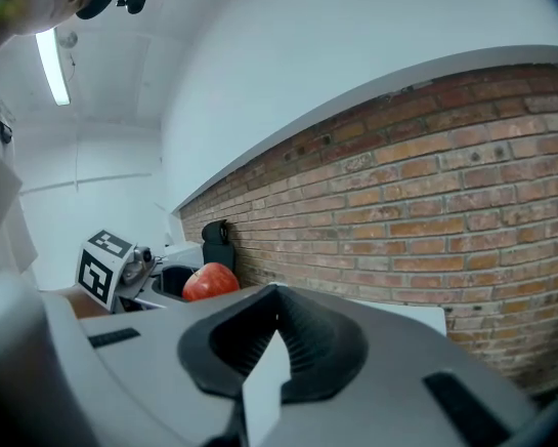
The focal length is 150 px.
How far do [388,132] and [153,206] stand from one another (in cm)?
278.5

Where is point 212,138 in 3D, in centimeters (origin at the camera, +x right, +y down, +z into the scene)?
(-38.0, -47.0, 76.5)

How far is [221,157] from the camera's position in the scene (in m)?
0.730

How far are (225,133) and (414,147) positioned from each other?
76.9cm

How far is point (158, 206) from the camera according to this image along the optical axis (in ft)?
6.708

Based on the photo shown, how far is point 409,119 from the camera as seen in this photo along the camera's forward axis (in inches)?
11.81

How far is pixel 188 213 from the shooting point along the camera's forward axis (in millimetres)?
1802

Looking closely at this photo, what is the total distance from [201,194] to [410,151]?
1525mm

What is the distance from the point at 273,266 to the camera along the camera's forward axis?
833 millimetres

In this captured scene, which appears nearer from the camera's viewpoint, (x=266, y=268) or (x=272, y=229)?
(x=272, y=229)

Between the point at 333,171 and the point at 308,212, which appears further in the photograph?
the point at 308,212

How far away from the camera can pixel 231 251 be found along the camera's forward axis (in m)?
0.888

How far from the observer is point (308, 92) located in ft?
1.163

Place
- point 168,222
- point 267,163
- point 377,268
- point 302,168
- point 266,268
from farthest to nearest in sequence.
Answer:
point 168,222 → point 266,268 → point 267,163 → point 302,168 → point 377,268

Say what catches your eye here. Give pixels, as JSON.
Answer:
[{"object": "apple", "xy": [210, 283]}]

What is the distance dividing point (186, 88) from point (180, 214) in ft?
5.640

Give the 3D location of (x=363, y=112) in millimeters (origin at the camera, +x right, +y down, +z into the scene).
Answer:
(268, -349, 379)

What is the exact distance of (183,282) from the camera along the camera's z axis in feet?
0.763
